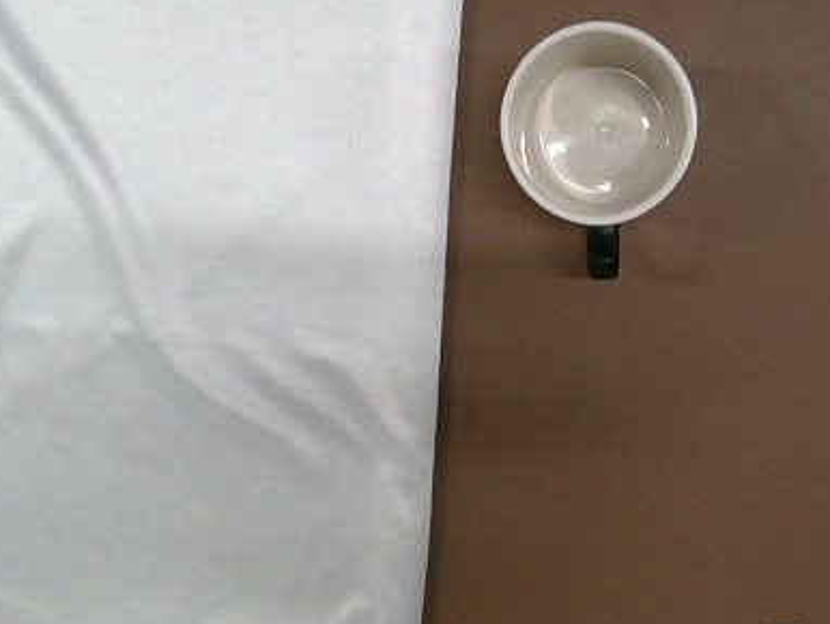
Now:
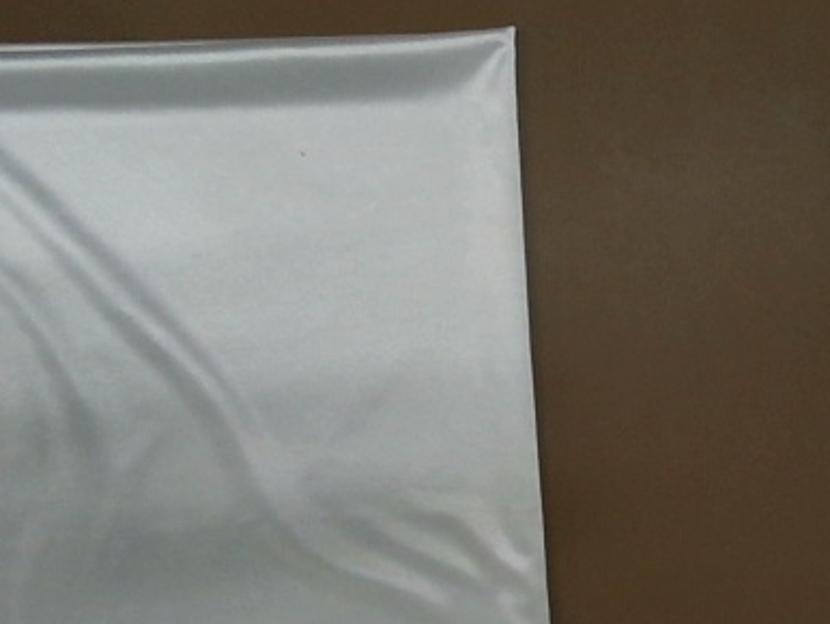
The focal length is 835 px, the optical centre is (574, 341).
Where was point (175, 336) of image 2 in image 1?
[59, 111]
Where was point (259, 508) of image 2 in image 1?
[134, 319]
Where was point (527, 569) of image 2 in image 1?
[413, 440]
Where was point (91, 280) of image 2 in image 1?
out of view
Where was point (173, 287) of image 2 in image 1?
[60, 53]
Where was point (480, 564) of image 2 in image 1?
[363, 425]
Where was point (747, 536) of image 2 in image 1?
[671, 453]
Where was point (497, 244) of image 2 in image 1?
[427, 55]
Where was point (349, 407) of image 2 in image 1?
[239, 223]
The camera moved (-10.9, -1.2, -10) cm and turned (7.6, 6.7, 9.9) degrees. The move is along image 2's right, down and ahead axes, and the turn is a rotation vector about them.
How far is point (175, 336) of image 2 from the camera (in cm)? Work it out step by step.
Match in image 1: (59, 111)
Lens distortion: small
With the camera's turn undone = (59, 111) rotated by (-7.6, -6.7, -9.9) degrees = (-99, 317)
Parallax in x = -99 - 175 = -274 px
Pixels from centre = -99 - 574 = -673 px
Depth = (focal length × move right - pixels from centre × move ahead) / parallax = (835 × (-10.9) - (-673) × (-10)) / (-274) = (-9101.5 - 6730) / (-274) = -15831.5 / (-274) = 57.8 cm
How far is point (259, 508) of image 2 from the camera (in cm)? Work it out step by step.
Match in image 1: (134, 319)
Lens distortion: small
With the camera's turn undone = (134, 319) rotated by (-7.6, -6.7, -9.9) degrees = (8, 524)
Parallax in x = 8 - 259 = -251 px
Pixels from centre = 8 - 574 = -566 px
Depth = (focal length × move right - pixels from centre × move ahead) / parallax = (835 × (-10.9) - (-566) × (-10)) / (-251) = (-9101.5 - 5660) / (-251) = -14761.5 / (-251) = 58.8 cm
